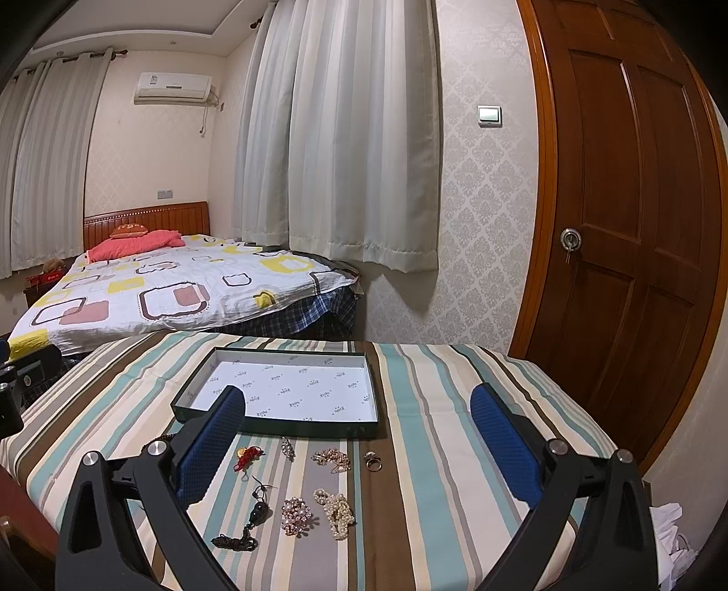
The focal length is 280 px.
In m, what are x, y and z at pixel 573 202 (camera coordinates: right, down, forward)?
(0.671, -0.336, 0.607)

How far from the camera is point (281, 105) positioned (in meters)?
1.226

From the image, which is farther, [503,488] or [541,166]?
[541,166]

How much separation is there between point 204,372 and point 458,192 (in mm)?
944

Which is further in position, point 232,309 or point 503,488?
point 232,309

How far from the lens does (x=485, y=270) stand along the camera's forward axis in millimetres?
883

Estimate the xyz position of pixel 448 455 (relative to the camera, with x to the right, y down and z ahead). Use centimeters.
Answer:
(13.7, 21.0, 35.3)

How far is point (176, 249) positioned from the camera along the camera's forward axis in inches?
69.97

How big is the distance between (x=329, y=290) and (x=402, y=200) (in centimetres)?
48.0

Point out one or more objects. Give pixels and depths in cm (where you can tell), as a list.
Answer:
- wooden door (637, 227)
- gold chain (334, 456)
- pearl string (338, 507)
- ring (373, 462)
- striped table (455, 437): 39.1 cm

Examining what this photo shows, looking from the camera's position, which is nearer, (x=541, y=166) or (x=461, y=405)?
(x=461, y=405)

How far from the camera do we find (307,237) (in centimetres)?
135.3

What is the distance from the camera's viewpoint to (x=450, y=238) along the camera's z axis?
94.5 centimetres

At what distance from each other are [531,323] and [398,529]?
807 mm

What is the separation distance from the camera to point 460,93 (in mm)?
737

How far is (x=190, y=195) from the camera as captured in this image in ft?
7.842

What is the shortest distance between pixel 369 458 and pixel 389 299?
2.964 ft

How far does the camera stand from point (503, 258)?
83.1 cm
